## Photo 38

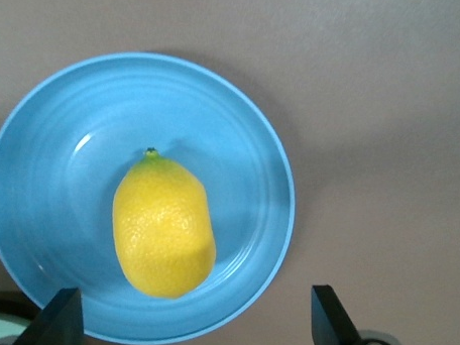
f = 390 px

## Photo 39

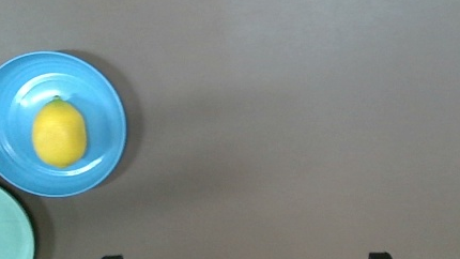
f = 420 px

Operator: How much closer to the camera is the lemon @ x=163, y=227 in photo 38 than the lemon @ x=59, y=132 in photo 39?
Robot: 29.8 cm
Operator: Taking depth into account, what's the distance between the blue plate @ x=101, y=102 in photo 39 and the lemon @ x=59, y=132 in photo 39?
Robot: 6.8 cm
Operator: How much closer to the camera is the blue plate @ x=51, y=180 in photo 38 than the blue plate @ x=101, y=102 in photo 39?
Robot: 30.2 cm
